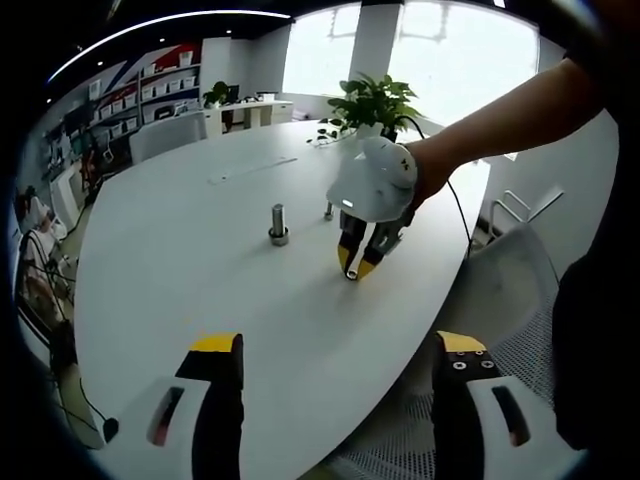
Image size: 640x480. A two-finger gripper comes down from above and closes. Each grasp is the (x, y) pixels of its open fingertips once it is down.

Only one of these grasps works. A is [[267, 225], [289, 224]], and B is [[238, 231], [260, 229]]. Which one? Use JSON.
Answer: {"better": "A", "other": "misses"}

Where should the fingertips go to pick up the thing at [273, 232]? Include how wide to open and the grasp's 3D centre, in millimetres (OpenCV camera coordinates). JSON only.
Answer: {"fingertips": [[266, 229], [290, 218]], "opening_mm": 45, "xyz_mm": [-82, -33, 325]}

